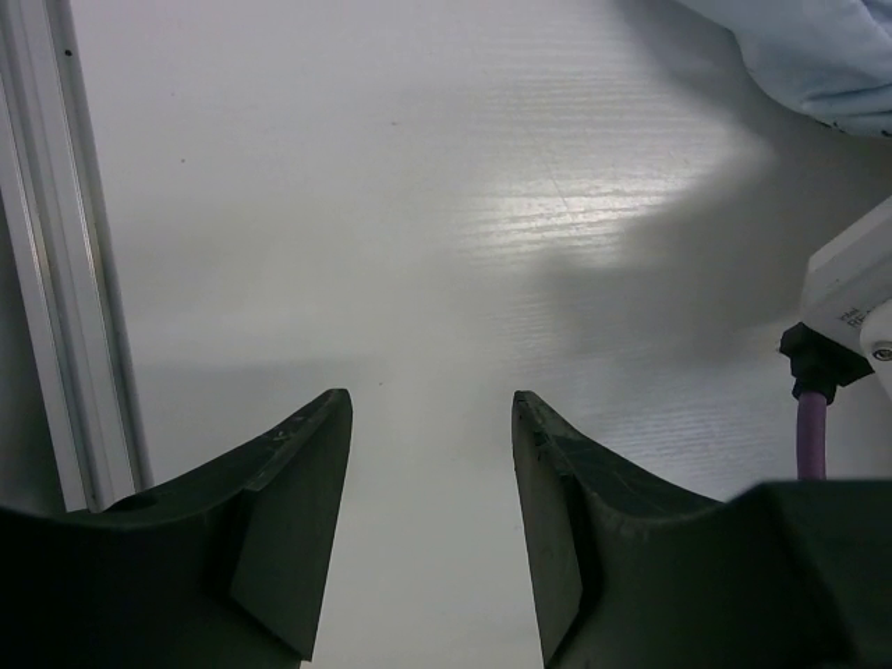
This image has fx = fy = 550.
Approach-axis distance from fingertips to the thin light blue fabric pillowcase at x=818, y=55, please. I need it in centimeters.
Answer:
~16.4 cm
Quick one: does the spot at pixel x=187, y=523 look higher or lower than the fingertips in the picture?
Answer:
lower
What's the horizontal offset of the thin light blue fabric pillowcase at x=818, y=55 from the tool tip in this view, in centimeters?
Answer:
16.9 cm right
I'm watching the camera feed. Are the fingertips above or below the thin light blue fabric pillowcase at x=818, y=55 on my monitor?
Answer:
below
